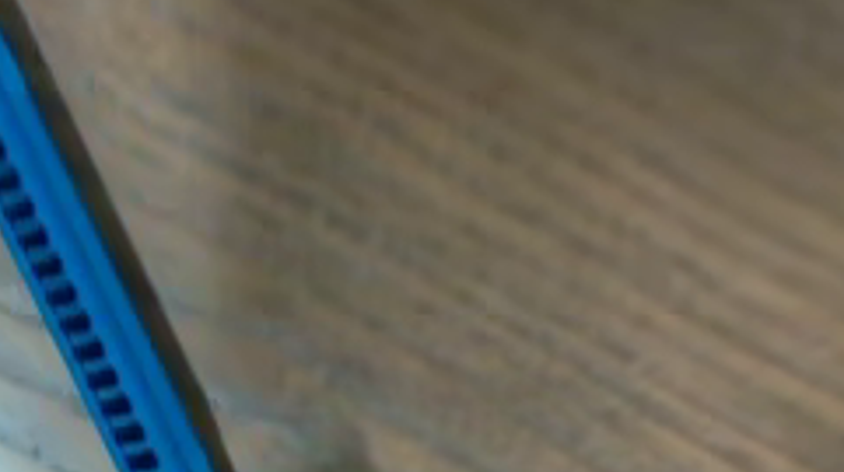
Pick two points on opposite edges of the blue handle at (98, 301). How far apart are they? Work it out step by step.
Actual size ≈ 1.2 cm
Opposite edges: (52, 325), (127, 287)
Size in pixels = √((127 − 52)² + (325 − 287)²) = 84 px
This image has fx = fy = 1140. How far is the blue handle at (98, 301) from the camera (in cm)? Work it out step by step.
Distance from the camera = focal length × actual size ÷ size in pixels = 1140 × 1.2 ÷ 84 = 16.3 cm
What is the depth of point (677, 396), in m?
0.180
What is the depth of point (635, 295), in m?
0.177
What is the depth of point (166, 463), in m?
0.165
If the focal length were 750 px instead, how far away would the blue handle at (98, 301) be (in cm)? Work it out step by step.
Distance from the camera = focal length × actual size ÷ size in pixels = 750 × 1.2 ÷ 84 = 10.7 cm
